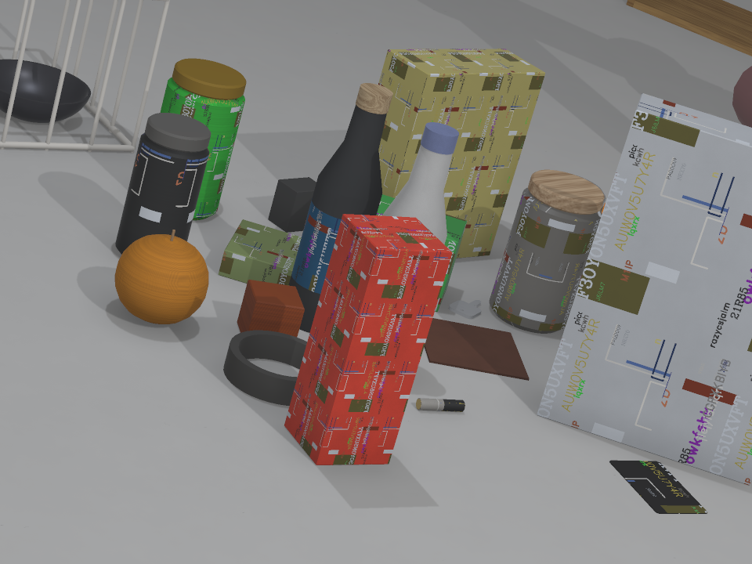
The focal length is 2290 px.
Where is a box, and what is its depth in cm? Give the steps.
Position in the image: (366, 339)
Endpoints: (333, 464), (402, 217)
Span in pixels = √((402 − 333)² + (464 − 217)²) = 256 px
Actual span ≈ 20.9 cm
Depth = focal length × actual span / span in pixels = 2290 × 20.9 / 256 = 187.0 cm
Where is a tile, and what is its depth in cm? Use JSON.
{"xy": [474, 348], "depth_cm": 214.0}
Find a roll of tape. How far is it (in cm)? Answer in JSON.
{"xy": [258, 376], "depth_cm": 192.7}
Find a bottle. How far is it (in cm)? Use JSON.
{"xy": [341, 194], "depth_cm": 202.9}
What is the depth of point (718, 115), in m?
3.052
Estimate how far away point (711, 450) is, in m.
2.026
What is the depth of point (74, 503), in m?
1.698
